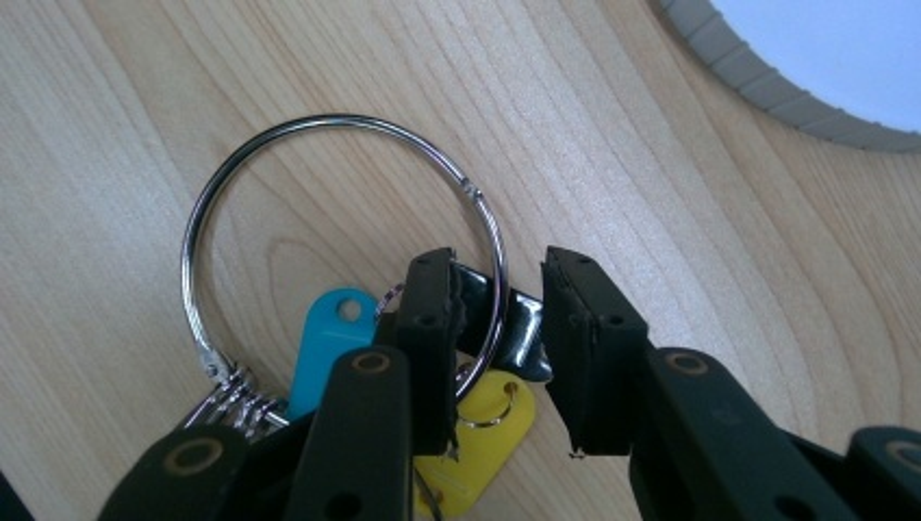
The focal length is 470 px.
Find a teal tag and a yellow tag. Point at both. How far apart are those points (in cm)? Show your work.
Teal tag: pixel (339, 315), depth ≈ 12.9 cm
Yellow tag: pixel (496, 407), depth ≈ 12.6 cm
Gap across the image ≈ 4.9 cm
Depth gap = 12.9 − 12.6 = 0.3 cm
Total distance = √(gap across the image² + depth gap²) = √(4.9² + 0.3²) = 4.9 cm
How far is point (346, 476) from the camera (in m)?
0.05
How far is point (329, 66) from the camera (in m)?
0.13
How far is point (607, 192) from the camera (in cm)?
13.3
